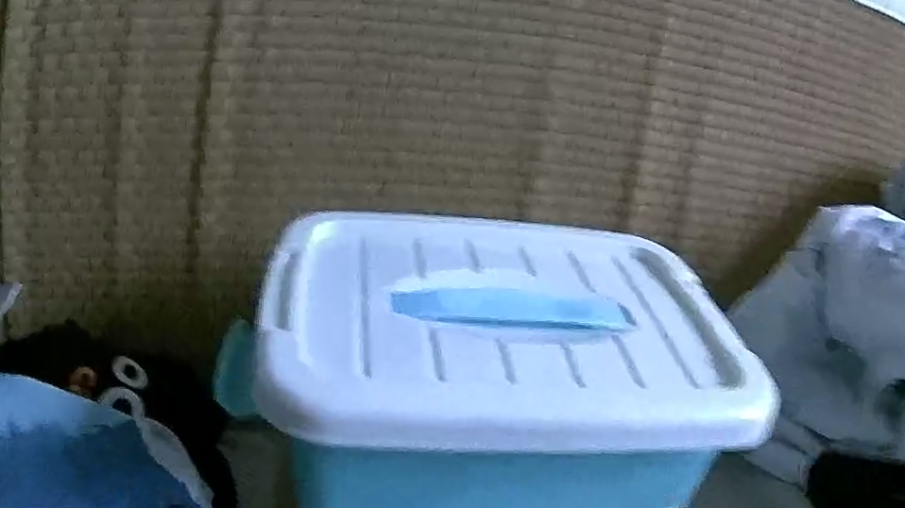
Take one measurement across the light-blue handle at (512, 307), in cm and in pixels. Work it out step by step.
Physical span: about 13.2 cm
Endpoints: (392, 302), (628, 313)
Span in the image = sqrt((628 - 392)^2 + (313 - 302)^2) = 236 px
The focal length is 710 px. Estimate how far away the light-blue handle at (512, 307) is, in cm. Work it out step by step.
Distance from the camera = focal length * physical span / span in the image = 710 * 13.2 / 236 = 39.7 cm
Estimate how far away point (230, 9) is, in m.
0.442
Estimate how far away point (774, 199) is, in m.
0.570
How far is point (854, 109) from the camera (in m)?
0.550
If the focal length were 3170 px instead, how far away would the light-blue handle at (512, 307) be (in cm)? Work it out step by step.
Distance from the camera = focal length * physical span / span in the image = 3170 * 13.2 / 236 = 177.3 cm
